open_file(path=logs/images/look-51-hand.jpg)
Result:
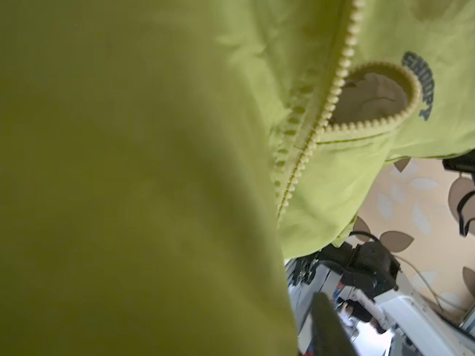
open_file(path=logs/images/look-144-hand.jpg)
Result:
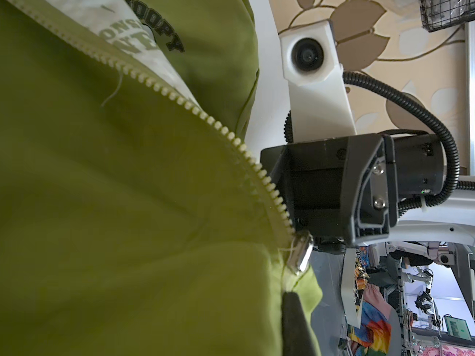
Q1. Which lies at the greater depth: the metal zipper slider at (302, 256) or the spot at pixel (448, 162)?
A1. My answer is the spot at pixel (448, 162).

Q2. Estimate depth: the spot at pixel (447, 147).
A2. Roughly 162 mm from the viewpoint.

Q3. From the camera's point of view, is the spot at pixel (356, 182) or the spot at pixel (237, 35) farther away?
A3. The spot at pixel (237, 35), it's more distant.

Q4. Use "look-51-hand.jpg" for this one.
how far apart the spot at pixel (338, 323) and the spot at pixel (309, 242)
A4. Approximately 107 mm.

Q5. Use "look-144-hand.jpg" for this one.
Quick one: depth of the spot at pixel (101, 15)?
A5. Its depth is about 136 mm.

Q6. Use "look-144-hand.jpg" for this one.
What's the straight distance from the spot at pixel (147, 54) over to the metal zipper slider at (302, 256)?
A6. Just about 124 mm.

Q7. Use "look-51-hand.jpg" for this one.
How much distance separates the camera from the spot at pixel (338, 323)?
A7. Roughly 73 mm from the viewpoint.

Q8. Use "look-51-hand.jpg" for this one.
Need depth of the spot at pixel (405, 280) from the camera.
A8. The camera is 405 mm from the spot at pixel (405, 280).

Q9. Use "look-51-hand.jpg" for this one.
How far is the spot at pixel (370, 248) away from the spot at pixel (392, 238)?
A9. Estimated: 357 mm.

